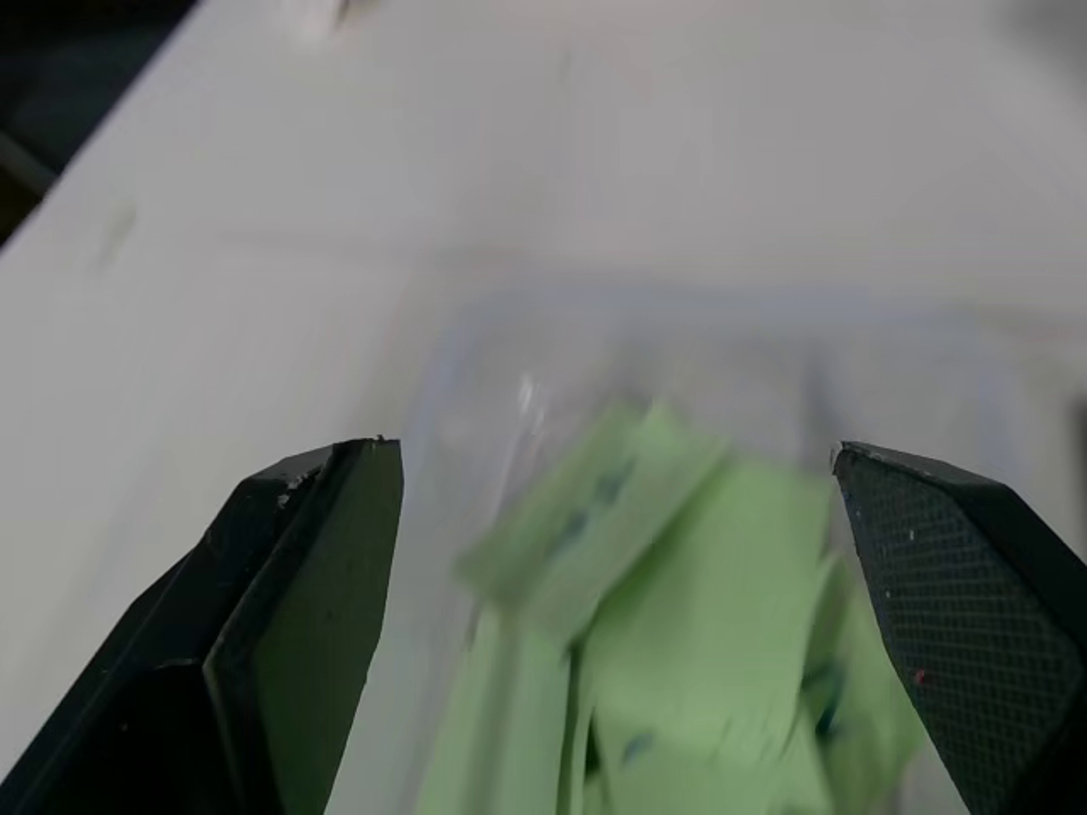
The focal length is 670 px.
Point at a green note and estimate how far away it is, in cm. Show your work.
Location: (556, 552)
Edges: (507, 614), (669, 410)
Span in the image = √((669 − 507)² + (614 − 410)²) = 260 px
True span ≈ 8.2 cm
Distance from the camera = focal length × true span ÷ span in the image = 670 × 8.2 ÷ 260 = 21.1 cm
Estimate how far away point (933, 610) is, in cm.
7.6
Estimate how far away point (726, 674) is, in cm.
17.2
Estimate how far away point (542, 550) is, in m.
0.199
